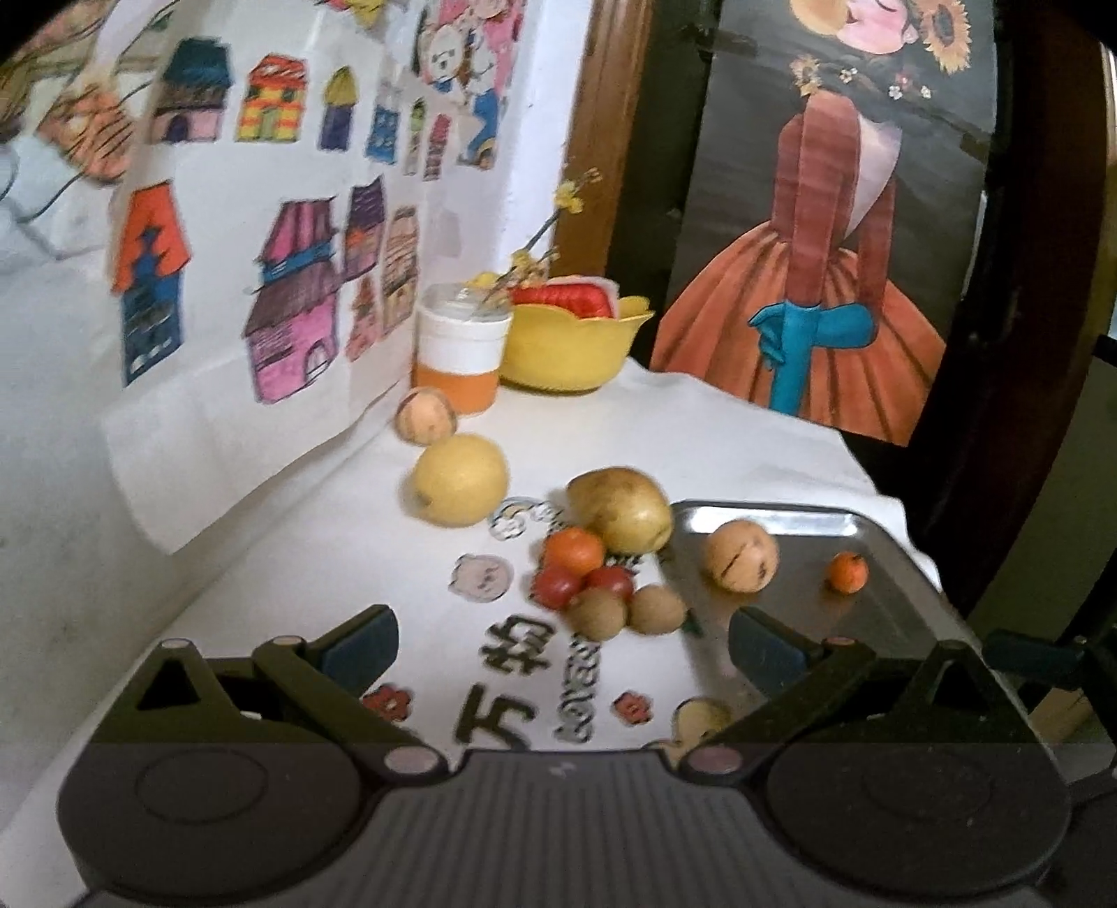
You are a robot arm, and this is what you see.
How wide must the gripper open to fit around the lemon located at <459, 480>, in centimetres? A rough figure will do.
6 cm
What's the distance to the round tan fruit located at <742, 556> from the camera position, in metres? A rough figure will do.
0.29 m
